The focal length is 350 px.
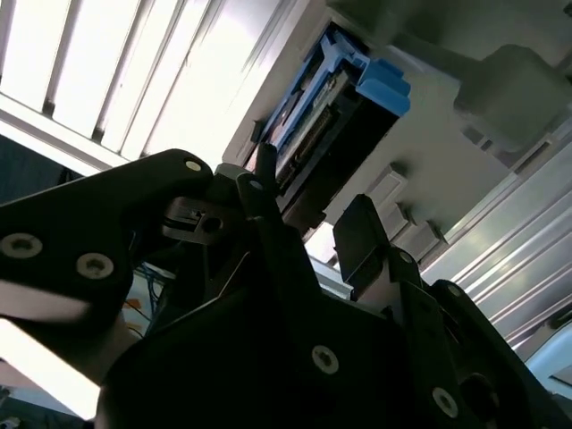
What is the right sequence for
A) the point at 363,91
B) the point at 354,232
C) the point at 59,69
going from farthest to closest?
the point at 59,69 > the point at 354,232 > the point at 363,91

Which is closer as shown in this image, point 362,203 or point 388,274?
point 388,274

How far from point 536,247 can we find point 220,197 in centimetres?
34.8

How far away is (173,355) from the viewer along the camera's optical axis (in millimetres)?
62

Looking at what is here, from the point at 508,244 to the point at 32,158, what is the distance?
1414 millimetres

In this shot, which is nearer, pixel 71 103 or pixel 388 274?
pixel 388 274

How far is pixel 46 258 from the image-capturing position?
63mm

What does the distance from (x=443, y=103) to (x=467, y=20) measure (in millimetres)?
54

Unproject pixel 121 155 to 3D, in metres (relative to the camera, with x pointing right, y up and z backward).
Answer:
(-0.139, 0.048, -0.298)

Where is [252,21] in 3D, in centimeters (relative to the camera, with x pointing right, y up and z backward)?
(-2.2, 13.1, -24.1)

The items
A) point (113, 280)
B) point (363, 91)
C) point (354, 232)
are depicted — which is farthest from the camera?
point (354, 232)

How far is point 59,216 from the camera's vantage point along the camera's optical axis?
2.84 inches

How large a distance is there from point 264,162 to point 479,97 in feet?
0.263

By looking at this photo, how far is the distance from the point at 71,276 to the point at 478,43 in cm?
27.5

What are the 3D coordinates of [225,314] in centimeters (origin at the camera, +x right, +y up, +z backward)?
(-1.2, -2.1, -7.4)

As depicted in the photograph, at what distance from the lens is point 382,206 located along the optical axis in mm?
298

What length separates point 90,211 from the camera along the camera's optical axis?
7.7 centimetres

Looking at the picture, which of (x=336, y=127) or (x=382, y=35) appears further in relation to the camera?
(x=382, y=35)

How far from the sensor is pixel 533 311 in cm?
38.3

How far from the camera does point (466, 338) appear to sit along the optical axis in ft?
0.335

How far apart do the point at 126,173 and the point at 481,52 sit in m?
0.252

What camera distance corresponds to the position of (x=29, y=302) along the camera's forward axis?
0.060 m

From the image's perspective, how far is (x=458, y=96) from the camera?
134 mm
